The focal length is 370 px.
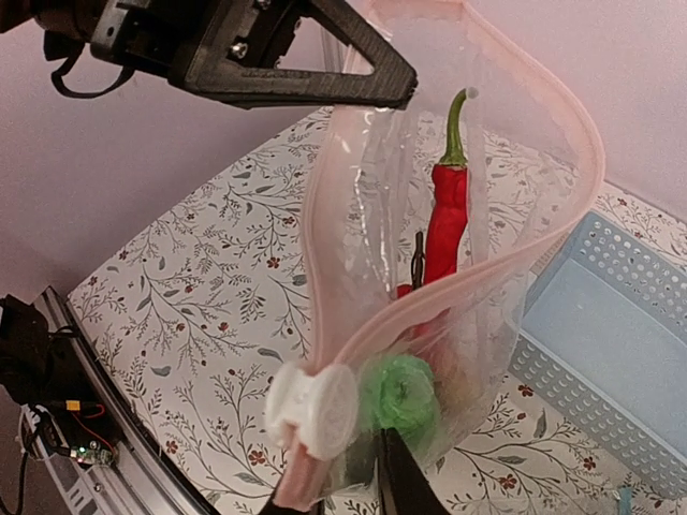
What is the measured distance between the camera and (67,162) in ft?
1.369

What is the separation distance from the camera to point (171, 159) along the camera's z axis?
56.9 centimetres

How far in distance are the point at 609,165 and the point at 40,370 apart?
85.1 cm

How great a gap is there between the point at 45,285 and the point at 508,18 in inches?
34.46

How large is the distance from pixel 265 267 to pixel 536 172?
442 mm

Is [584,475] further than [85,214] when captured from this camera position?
No

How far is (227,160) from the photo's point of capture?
67.0cm

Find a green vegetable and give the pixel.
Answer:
(399,399)

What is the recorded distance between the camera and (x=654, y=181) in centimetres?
47.0

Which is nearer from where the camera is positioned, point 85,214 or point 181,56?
point 181,56

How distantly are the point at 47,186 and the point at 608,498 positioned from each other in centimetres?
77.9

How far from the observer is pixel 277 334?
0.390 metres

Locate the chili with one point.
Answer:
(448, 215)

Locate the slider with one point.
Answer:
(317, 408)

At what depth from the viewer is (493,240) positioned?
0.446m

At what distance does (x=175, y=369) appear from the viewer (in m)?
0.365

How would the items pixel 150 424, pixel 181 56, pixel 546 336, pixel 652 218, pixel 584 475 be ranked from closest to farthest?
pixel 181 56 < pixel 584 475 < pixel 150 424 < pixel 546 336 < pixel 652 218

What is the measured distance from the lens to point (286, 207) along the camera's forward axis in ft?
1.724

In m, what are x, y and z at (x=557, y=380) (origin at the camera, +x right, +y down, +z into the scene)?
(0.188, 0.110, 0.273)

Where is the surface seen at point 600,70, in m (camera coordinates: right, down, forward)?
(0.406, -0.293, 0.430)
